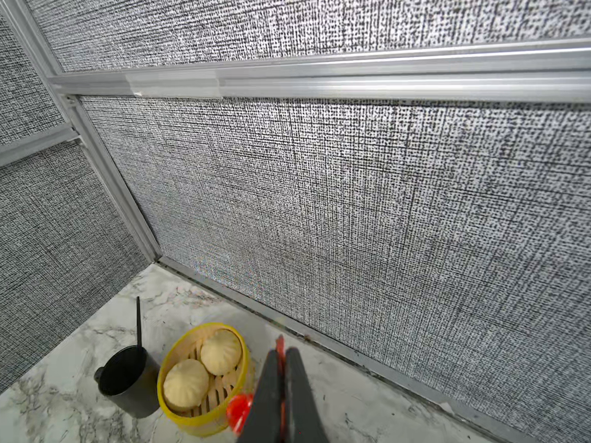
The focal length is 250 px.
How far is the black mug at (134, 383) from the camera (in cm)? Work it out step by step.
Physical size ≈ 12.2 cm
Edge pixels: (111, 357), (156, 409)
Size in pixels = √((156 − 111)² + (409 − 357)²) = 69 px
Distance from the camera = focal length × physical size ÷ size in pixels = 250 × 12.2 ÷ 69 = 44.2 cm
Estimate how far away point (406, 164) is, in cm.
26.7
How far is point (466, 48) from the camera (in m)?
0.185
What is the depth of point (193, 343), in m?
0.524
